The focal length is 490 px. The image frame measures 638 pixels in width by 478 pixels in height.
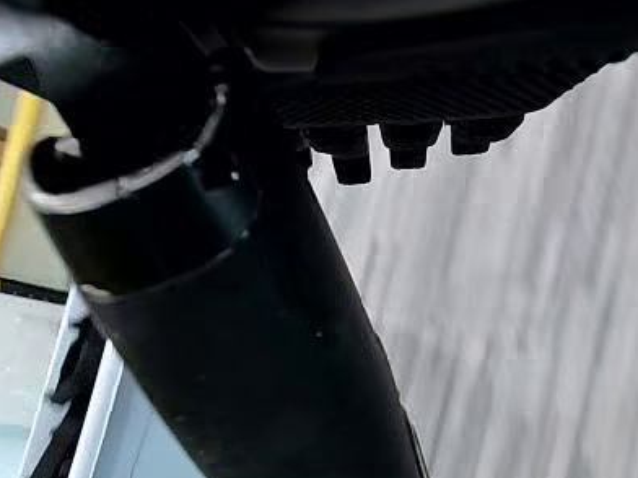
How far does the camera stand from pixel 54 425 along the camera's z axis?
0.944m

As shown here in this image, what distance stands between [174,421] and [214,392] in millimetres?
11

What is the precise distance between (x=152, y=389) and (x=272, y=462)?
0.021 m

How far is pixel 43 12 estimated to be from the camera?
57mm

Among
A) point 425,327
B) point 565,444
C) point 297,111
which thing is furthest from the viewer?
point 425,327

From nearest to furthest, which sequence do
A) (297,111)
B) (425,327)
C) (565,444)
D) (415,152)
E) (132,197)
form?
(132,197) < (297,111) < (415,152) < (565,444) < (425,327)

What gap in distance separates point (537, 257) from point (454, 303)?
0.555 ft

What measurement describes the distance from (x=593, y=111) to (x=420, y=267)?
0.393 m

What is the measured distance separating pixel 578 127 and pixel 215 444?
2.766 ft

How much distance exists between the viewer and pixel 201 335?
63mm

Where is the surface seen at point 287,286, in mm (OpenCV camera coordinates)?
(-4, 6, 65)

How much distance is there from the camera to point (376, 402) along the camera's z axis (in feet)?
0.261

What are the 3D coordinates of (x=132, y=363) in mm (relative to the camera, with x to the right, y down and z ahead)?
(-26, 17, 69)

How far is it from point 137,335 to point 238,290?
15 mm

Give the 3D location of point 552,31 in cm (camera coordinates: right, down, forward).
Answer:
(2.6, -2.3, 5.5)

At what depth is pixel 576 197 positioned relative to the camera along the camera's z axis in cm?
72.8

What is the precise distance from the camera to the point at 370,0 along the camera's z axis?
0.054m

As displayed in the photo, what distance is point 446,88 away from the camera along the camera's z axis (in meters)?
0.071

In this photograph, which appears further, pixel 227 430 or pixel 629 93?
pixel 629 93

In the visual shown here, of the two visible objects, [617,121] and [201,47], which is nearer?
[201,47]

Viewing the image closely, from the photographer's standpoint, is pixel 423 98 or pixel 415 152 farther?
pixel 415 152

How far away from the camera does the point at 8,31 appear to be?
0.190 feet

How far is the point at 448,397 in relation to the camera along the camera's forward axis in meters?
0.794
